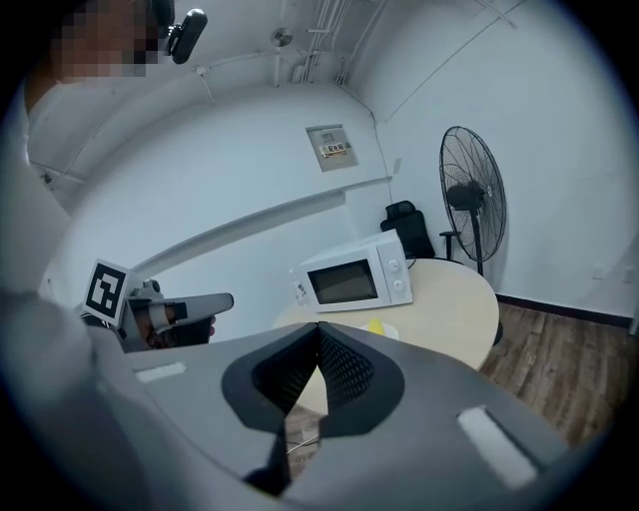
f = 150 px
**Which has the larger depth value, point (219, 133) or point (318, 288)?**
Point (219, 133) is further away.

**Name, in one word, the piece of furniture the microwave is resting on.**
Table

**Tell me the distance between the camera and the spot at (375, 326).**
About 41.7 cm.

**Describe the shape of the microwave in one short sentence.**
The microwave is a rectangular box.

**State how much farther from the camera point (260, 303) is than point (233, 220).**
By about 20.5 cm.

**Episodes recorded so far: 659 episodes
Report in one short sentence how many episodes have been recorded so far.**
So far, 659 episodes have been recorded.

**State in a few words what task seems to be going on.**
Possibly putting food in a microwave

